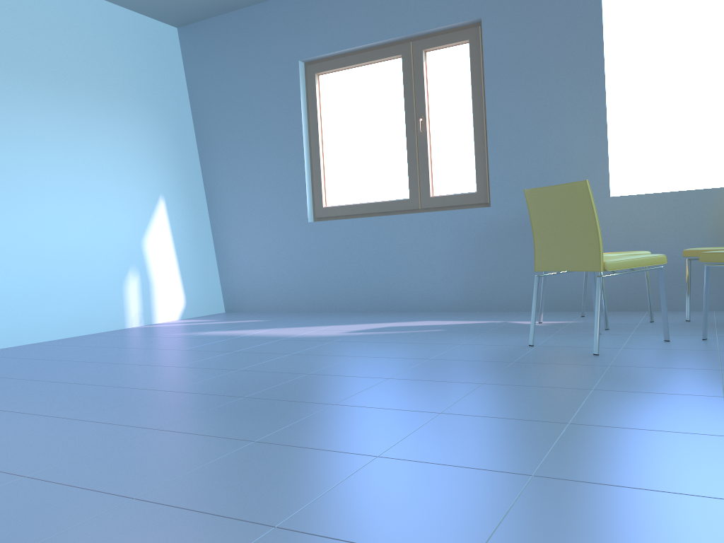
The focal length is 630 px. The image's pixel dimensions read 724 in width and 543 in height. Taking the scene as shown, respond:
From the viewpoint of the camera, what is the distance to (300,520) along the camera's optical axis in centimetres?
112

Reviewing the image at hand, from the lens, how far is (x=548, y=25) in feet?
13.1

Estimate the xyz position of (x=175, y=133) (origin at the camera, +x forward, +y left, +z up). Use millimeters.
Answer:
(5250, 1560, 1157)

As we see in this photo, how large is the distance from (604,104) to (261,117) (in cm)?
263

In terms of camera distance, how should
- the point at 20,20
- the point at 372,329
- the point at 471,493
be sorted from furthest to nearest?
the point at 20,20 → the point at 372,329 → the point at 471,493

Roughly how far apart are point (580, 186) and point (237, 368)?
5.24ft

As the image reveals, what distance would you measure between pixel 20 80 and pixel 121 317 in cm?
170

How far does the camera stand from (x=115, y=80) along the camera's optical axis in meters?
4.78

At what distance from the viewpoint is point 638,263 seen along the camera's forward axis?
261 cm

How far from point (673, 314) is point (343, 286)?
7.52 ft

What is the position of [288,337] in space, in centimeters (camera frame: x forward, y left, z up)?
(356, 42, -37)

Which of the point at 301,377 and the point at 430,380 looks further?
the point at 301,377

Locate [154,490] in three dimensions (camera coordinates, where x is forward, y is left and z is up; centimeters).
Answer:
(130, 43, -45)

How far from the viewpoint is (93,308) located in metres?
4.33

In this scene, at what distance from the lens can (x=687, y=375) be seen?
2.06m

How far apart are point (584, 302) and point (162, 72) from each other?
3.83 m

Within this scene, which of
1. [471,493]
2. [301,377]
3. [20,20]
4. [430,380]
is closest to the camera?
[471,493]

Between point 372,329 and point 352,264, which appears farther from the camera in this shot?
point 352,264

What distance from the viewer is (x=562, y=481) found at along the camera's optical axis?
1.23 meters

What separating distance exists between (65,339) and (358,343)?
83.2 inches

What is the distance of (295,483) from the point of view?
4.24ft

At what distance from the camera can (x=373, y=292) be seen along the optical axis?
470 cm

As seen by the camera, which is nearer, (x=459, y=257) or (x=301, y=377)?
(x=301, y=377)
